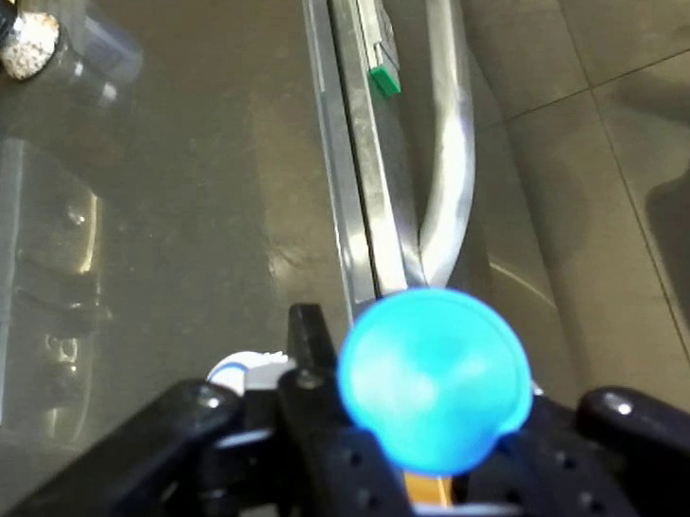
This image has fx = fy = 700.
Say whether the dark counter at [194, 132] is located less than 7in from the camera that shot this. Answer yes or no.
no
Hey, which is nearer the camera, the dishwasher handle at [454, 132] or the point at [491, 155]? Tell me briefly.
Closer: the dishwasher handle at [454, 132]
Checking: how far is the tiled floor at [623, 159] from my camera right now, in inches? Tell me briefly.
Around 48.3in.
